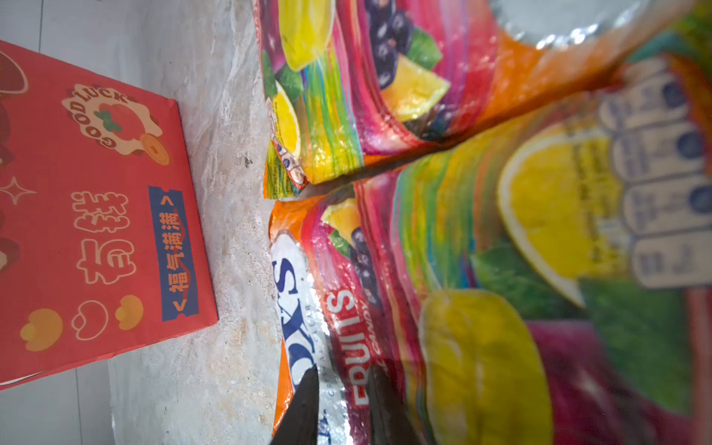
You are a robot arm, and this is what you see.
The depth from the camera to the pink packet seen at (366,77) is 0.079m.
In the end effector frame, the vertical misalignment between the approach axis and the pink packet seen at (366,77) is 0.095m up.
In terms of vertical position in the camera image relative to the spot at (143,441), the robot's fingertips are further up.
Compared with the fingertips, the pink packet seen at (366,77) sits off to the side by 0.009m to the right.
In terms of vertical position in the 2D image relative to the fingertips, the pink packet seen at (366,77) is further up.
